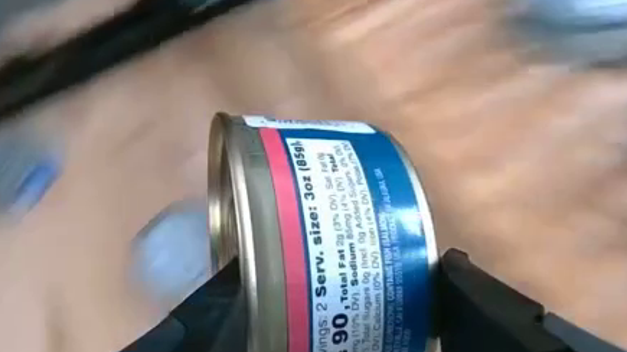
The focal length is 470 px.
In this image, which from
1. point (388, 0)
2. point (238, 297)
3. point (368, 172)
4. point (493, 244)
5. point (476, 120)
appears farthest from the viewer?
point (388, 0)

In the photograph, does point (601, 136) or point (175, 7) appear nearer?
point (601, 136)

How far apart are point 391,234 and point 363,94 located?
41.2cm

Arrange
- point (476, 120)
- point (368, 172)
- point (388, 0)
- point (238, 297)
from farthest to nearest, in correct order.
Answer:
point (388, 0)
point (476, 120)
point (368, 172)
point (238, 297)

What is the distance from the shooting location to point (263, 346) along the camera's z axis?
0.086 meters

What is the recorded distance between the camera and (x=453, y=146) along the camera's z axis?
1.457 ft

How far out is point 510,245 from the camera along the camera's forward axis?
0.386 meters

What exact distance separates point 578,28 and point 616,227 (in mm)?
225

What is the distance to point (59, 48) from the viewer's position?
0.588 m

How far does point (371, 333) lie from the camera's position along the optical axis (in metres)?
0.093

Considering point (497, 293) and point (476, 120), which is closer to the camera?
point (497, 293)

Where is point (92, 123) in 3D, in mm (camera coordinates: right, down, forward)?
(-257, -61, 542)

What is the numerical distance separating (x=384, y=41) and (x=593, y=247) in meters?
0.297

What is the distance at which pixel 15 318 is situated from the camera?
1.405ft

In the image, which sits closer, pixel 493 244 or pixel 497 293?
pixel 497 293

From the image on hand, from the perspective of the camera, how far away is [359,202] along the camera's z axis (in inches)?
3.85

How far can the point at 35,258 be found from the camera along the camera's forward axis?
45.8cm

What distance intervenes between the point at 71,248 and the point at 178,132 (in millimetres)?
162

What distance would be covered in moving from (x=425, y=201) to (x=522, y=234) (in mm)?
325

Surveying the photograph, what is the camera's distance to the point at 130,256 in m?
0.442

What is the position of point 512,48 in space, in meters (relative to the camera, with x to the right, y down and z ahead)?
(0.207, -0.132, 0.492)

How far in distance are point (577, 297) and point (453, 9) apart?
1.102 ft

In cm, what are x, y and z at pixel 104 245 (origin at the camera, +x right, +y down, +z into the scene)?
(-20.5, 6.9, 45.2)
